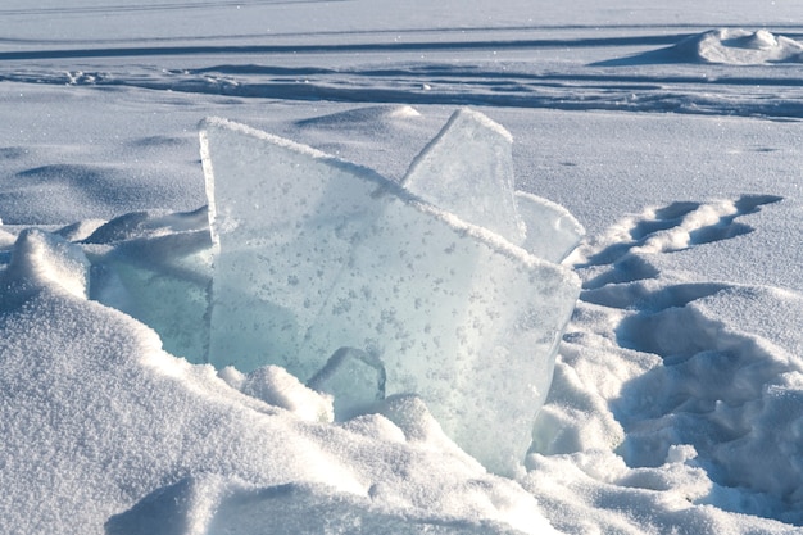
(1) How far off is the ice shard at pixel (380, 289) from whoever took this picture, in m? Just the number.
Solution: 2.5
